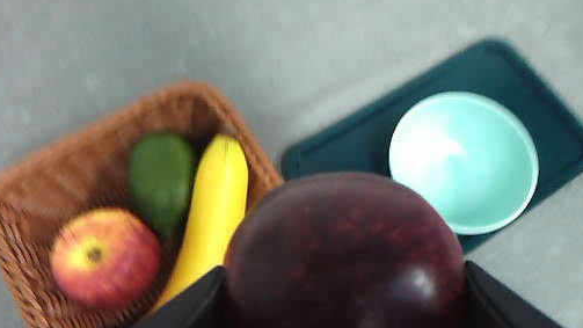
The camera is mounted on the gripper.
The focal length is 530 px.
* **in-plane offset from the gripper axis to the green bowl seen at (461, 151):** 105 mm to the right, 97 mm down.
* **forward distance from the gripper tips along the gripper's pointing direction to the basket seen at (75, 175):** 278 mm.
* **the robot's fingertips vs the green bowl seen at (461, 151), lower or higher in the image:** Lower.
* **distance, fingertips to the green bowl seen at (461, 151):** 376 mm.
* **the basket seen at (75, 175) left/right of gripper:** Left.
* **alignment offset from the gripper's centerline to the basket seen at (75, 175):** 213 mm to the left, 92 mm down.
